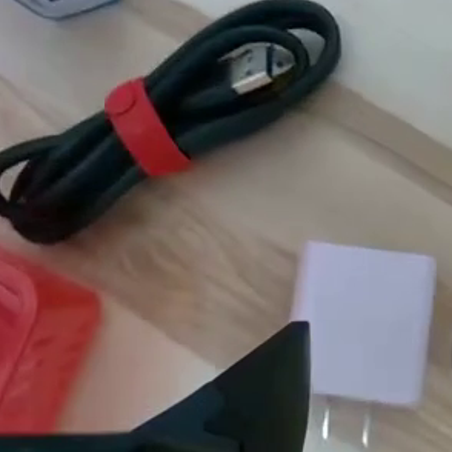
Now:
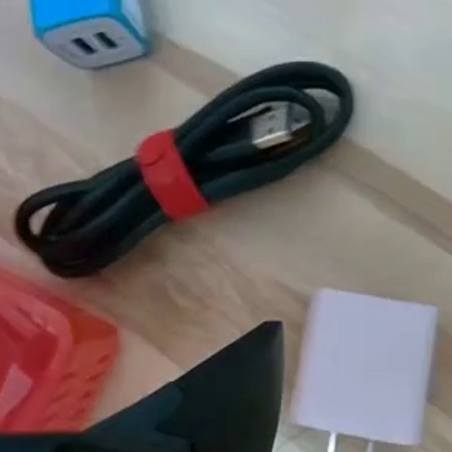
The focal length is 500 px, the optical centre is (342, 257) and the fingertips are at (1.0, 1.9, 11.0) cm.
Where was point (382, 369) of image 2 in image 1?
[377, 325]
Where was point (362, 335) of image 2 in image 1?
[354, 290]
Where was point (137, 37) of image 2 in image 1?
out of view
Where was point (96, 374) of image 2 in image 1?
[77, 342]
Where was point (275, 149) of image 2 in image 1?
[256, 94]
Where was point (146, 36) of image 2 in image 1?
out of view
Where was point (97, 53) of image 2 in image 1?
out of view
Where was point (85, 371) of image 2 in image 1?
[65, 339]
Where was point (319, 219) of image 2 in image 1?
[305, 169]
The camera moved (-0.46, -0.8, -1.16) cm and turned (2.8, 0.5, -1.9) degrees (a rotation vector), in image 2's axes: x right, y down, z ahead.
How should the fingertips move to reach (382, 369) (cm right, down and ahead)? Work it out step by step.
In image 1: (377, 325)
Lens distortion: small
Without the rotation = (377, 325) rotated by (-2.8, -0.5, 1.9) degrees = (370, 351)
Disparity in y = 351 − 369 = -18 px
Pixels from centre = 351 − 257 = 94 px
Depth = (focal length × move down − pixels from centre × move ahead) / disparity = (500 × (-0.8) − 94 × (-1.16)) / (-18) = (-400 − (-109.04)) / (-18) = -290.96 / (-18) = 16.2 cm
Right of the camera = (x − centre x) × depth / focal length = (382 − 342) × 16.2 / 500 = 1.3 cm
Down from the camera = (y − centre y) × depth / focal length = (369 − 257) × 16.2 / 500 = 3.6 cm
Offset = (right, down, depth) − fingertips = (1.3, 3.6, 16.2) − (1.0, 1.9, 11.0) = (0.3, 1.7, 5.2) cm
Is that point where the fingertips would close? no
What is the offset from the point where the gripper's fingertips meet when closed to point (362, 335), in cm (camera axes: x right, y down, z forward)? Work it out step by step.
In image 1: (354, 290)
Lens distortion: small
Without the rotation = (354, 290) rotated by (-2.8, -0.5, 1.9) degrees = (348, 315)
Disparity in y = 315 − 335 = -20 px
Pixels from centre = 315 − 257 = 58 px
Depth = (focal length × move down − pixels from centre × move ahead) / disparity = (500 × (-0.8) − 58 × (-1.16)) / (-20) = (-400 − (-67.28)) / (-20) = -332.72 / (-20) = 16.6 cm
Right of the camera = (x − centre x) × depth / focal length = (362 − 342) × 16.6 / 500 = 0.7 cm
Down from the camera = (y − centre y) × depth / focal length = (335 − 257) × 16.6 / 500 = 2.6 cm
Offset = (right, down, depth) − fingertips = (0.7, 2.6, 16.6) − (1.0, 1.9, 11.0) = (-0.3, 0.7, 5.6) cm
Is that point where the fingertips would close? no
